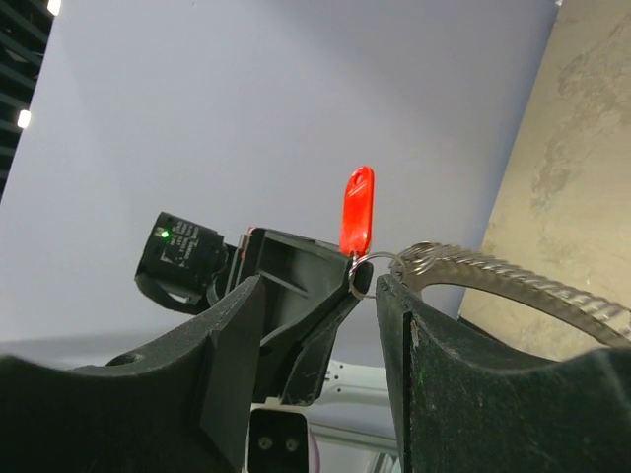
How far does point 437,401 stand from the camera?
7.2 centimetres

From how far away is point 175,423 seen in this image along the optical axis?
0.06 meters

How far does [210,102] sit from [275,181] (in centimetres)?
19.2

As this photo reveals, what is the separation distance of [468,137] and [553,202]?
24.4cm

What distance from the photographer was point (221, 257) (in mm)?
293

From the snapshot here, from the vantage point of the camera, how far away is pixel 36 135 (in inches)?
27.17

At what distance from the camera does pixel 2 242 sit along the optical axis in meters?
0.70

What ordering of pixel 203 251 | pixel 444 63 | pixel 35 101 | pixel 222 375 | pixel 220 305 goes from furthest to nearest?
1. pixel 444 63
2. pixel 35 101
3. pixel 203 251
4. pixel 220 305
5. pixel 222 375

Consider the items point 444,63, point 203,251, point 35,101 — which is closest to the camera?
point 203,251

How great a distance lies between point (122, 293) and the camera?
2.453 feet

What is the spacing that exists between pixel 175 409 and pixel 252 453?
205 millimetres

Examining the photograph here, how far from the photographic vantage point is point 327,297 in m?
0.17

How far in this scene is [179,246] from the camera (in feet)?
0.93

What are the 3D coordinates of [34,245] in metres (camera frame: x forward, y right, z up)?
(0.710, -0.536, -0.008)

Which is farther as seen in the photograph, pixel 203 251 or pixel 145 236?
pixel 145 236

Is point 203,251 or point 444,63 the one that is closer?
point 203,251

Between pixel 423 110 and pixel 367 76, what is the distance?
0.14m

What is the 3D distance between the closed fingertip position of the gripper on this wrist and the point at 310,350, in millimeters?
77

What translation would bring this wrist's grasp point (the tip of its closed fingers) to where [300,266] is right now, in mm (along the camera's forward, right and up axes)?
(51, -10, 3)

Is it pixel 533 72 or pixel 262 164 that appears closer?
pixel 262 164

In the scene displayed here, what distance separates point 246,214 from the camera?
2.523ft

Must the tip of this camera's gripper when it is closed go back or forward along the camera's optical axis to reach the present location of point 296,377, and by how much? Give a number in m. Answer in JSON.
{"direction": "forward", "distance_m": 0.075}

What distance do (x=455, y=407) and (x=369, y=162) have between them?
0.77m

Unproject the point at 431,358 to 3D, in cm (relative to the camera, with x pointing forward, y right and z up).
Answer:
(7.6, 2.2, -2.3)

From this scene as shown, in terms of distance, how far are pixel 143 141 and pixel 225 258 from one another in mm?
540

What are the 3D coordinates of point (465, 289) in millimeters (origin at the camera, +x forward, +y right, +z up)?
(859, 320, -106)

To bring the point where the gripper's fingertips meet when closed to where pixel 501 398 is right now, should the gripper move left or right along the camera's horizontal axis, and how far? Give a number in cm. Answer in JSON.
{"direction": "right", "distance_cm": 2.4}
